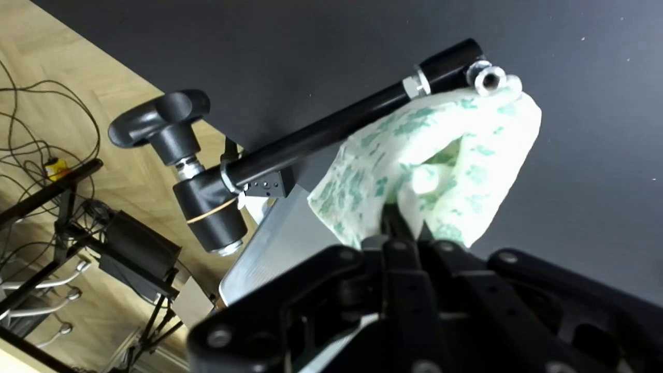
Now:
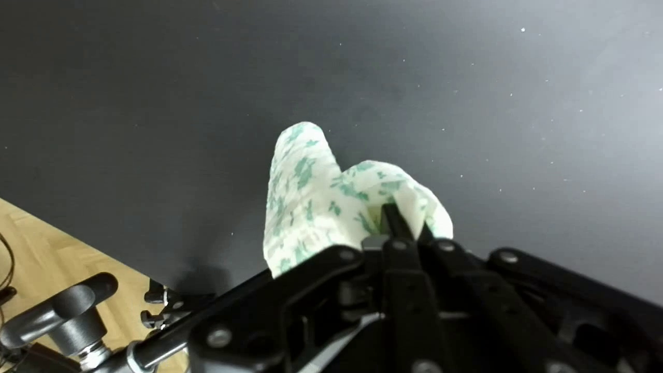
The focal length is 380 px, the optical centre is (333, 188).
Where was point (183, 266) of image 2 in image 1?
[258, 127]
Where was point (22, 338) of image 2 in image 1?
[129, 134]
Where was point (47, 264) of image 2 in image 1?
hidden
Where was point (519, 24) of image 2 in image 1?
out of view
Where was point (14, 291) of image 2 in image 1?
[101, 163]
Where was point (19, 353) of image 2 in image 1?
[108, 217]
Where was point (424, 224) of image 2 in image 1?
on the gripper
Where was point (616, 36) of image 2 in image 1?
out of view
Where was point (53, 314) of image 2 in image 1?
[155, 114]
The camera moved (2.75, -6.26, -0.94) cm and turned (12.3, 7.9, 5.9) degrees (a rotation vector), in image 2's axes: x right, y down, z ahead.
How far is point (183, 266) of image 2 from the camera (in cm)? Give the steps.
In image 1: (258, 127)
Lens distortion: small
With the camera's turn undone = (258, 127) rotated by (-12.3, -7.9, -5.9) degrees = (201, 219)
Disparity in y = 219 − 266 = -47 px
Pixels from centre = 219 − 188 = 31 px
Depth = (focal length × move down − pixels from centre × move ahead) ÷ disparity = (380 × (-6.26) − 31 × (-0.94)) ÷ (-47) = (-2378.8 − (-29.14)) ÷ (-47) = -2349.66 ÷ (-47) = 50.0 cm
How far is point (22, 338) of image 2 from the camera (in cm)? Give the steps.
In image 1: (129, 134)
Lens distortion: small
With the camera's turn undone = (129, 134) rotated by (-12.3, -7.9, -5.9) degrees = (55, 241)
Disparity in y = 241 − 338 = -97 px
Pixels from centre = 241 − 188 = 53 px
Depth = (focal length × move down − pixels from centre × move ahead) ÷ disparity = (380 × (-6.26) − 53 × (-0.94)) ÷ (-97) = (-2378.8 − (-49.82)) ÷ (-97) = -2328.98 ÷ (-97) = 24.0 cm
